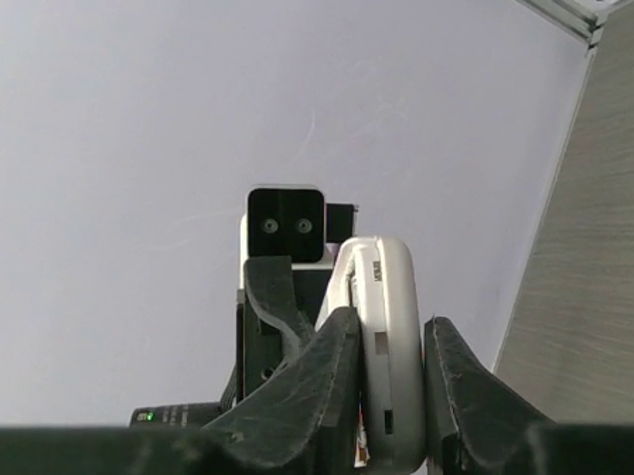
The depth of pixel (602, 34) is 0.76 m.
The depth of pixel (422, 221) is 0.79 m.
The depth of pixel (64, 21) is 0.70 m.
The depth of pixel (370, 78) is 0.77 m.
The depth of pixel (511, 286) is 0.75 m.
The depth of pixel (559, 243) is 0.68 m.
